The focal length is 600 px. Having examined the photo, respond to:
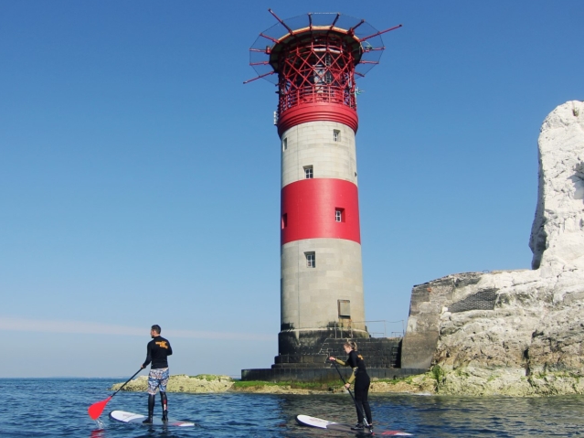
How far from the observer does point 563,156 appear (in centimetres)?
3425

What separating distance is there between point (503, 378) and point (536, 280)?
5.65m

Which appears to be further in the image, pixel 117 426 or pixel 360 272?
pixel 360 272

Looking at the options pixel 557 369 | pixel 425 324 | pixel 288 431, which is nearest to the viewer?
pixel 288 431

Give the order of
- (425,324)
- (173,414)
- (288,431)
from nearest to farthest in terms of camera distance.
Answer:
1. (288,431)
2. (173,414)
3. (425,324)

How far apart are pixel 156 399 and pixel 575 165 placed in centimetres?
2506

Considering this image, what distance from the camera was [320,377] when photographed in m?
29.6

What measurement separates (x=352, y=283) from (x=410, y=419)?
16870mm

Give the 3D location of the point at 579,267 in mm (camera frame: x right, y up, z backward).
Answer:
(13640, -2301, -28871)

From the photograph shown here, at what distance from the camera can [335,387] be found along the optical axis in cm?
2843

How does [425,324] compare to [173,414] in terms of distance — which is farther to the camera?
[425,324]

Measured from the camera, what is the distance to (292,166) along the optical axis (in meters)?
35.0

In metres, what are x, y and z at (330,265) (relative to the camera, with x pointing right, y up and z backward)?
(2.07, -2.52, -32.64)

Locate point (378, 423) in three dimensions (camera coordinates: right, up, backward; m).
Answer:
(2.21, -5.23, -15.40)

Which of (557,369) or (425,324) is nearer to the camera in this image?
(557,369)

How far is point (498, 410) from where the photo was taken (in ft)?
61.3

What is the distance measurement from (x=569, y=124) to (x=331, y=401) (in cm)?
2233

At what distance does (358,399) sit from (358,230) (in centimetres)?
2114

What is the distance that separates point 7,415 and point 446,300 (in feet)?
66.0

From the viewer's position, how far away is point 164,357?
14894 mm

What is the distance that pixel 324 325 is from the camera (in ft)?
105

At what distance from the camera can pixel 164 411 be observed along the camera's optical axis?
50.1 feet

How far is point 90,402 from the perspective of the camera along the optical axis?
1098 inches
